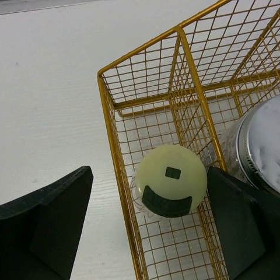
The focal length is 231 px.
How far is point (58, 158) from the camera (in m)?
0.300
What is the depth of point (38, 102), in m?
0.320
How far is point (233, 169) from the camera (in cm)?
13.4
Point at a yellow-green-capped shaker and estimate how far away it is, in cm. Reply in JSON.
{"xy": [171, 177], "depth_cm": 14.7}
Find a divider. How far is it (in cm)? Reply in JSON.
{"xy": [197, 88], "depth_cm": 15.2}
